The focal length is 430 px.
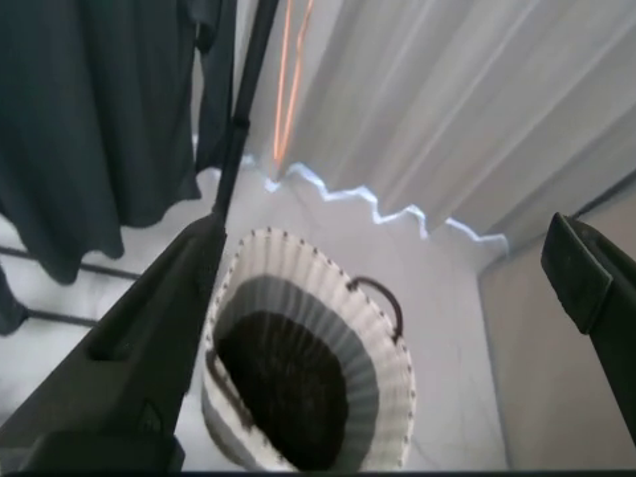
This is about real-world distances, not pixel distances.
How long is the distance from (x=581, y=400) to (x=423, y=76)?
3.187ft

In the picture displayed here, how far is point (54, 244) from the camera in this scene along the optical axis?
2.413 feet

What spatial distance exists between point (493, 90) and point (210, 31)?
796mm

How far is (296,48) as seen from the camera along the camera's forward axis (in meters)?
1.075

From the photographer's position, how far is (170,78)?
2.094 ft

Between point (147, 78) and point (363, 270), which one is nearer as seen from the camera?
point (147, 78)

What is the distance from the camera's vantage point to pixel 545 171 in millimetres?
1369

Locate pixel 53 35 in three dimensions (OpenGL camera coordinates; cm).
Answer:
(-27.8, 21.4, -46.4)

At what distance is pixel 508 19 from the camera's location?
0.939 meters

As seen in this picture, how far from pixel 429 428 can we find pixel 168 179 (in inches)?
39.22

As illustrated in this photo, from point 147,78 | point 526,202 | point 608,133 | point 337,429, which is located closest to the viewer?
point 147,78

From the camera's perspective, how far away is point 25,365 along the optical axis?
101.2cm

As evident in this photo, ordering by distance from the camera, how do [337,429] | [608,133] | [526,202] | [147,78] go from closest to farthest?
[147,78]
[337,429]
[608,133]
[526,202]

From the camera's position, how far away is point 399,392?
797mm

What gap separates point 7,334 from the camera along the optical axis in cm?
86.5

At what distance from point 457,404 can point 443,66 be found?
997 mm

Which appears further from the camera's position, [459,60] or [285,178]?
[285,178]

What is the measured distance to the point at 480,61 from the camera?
1.035 m

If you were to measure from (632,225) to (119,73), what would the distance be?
1.249 metres

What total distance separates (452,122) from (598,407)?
85.8 cm

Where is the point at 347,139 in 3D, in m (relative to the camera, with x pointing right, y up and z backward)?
(0.093, 0.310, -1.333)

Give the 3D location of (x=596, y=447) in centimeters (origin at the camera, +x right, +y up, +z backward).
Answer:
(70.0, -52.6, -100.1)

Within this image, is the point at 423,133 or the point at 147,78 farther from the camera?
the point at 423,133
